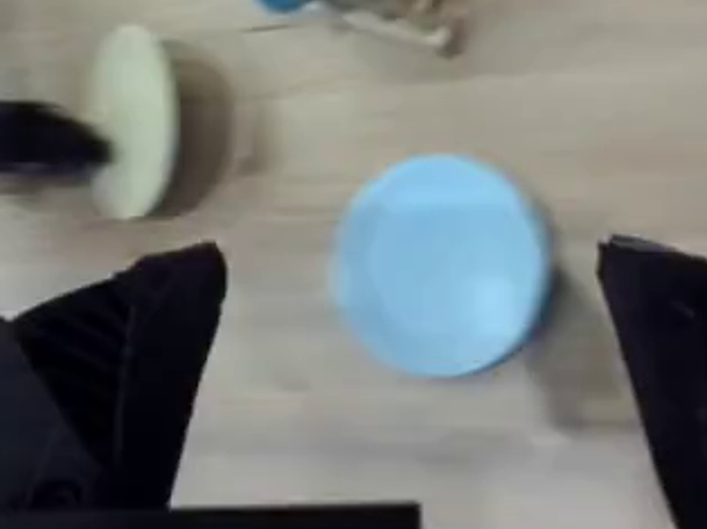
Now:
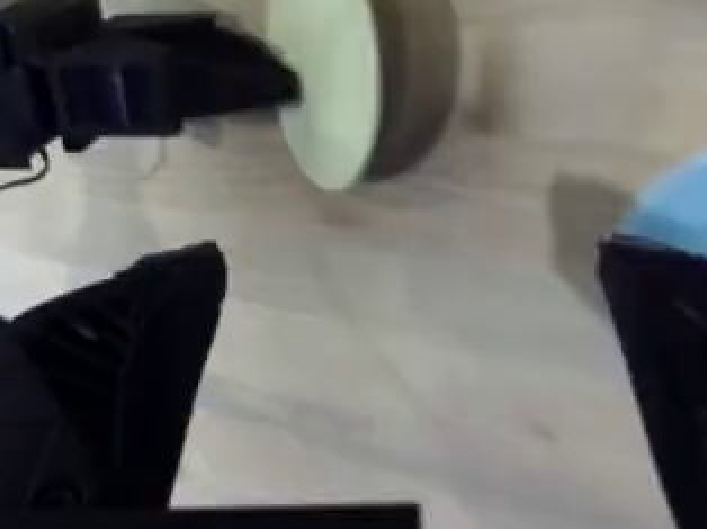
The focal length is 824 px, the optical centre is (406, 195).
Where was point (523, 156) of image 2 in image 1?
[279, 189]
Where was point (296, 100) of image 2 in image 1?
[105, 161]
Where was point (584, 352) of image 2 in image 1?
[322, 323]
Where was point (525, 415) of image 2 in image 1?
[281, 381]
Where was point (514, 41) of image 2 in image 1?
[273, 111]
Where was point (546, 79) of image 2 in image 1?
[294, 135]
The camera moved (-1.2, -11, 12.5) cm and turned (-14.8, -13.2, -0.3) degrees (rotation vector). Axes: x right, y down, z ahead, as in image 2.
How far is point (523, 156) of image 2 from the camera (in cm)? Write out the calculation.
In image 1: (279, 189)
Lens distortion: small
Without the rotation = (279, 189) rotated by (14.8, 13.2, 0.3) degrees = (471, -29)
Shift in y = -29 - 156 = -185 px
Pixels from centre = -29 - 195 = -224 px
Depth = (focal length * move down - pixels from centre * move ahead) / shift = (824 * (-11) - (-224) * 12.5) / (-185) = (-9064 - (-2800)) / (-185) = -6264 / (-185) = 33.9 cm
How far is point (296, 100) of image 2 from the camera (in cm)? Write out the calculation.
In image 1: (105, 161)
Lens distortion: small
Without the rotation = (105, 161) rotated by (14.8, 13.2, 0.3) degrees = (300, -53)
Shift in y = -53 - 100 = -153 px
Pixels from centre = -53 - 195 = -248 px
Depth = (focal length * move down - pixels from centre * move ahead) / shift = (824 * (-11) - (-248) * 12.5) / (-153) = (-9064 - (-3100)) / (-153) = -5964 / (-153) = 39.0 cm
